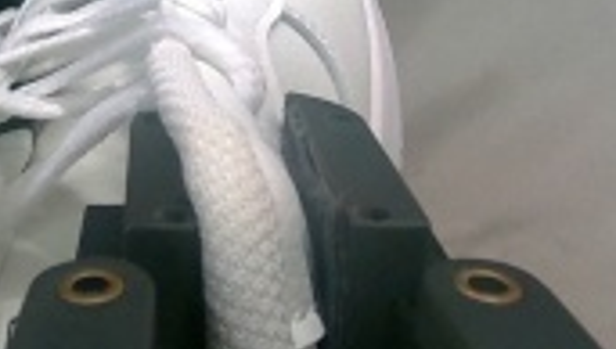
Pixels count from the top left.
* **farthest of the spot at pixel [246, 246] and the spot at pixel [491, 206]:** spot at pixel [491, 206]
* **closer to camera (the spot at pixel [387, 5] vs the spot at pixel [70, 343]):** spot at pixel [70, 343]
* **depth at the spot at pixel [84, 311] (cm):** 7
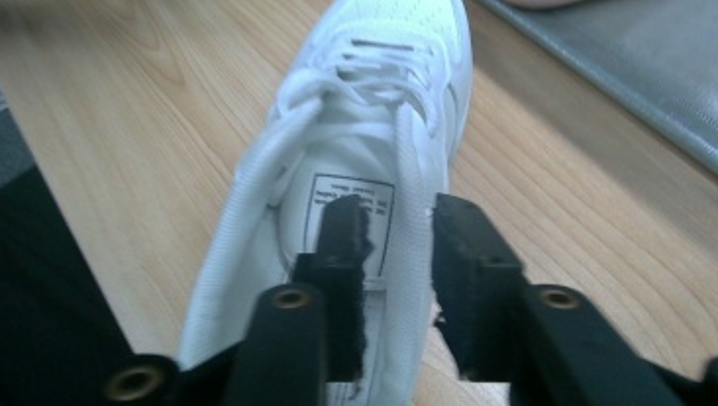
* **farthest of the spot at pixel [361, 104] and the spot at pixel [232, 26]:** spot at pixel [232, 26]
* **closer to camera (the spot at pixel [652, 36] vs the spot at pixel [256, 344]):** spot at pixel [256, 344]
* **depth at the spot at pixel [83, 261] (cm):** 32
